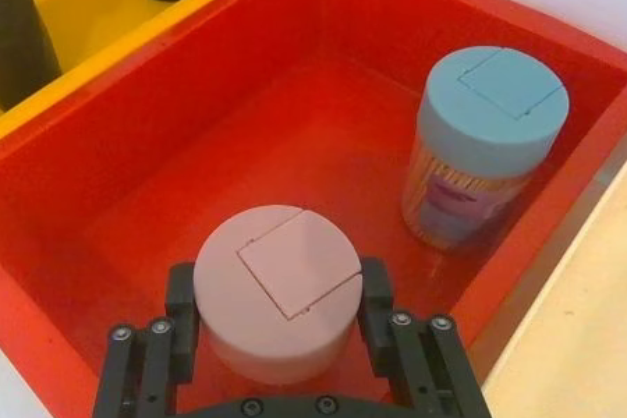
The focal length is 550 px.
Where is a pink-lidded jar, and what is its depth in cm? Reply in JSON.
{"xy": [275, 312], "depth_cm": 15.5}
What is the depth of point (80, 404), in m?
0.15
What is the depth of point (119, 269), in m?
0.25
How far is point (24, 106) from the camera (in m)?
0.23
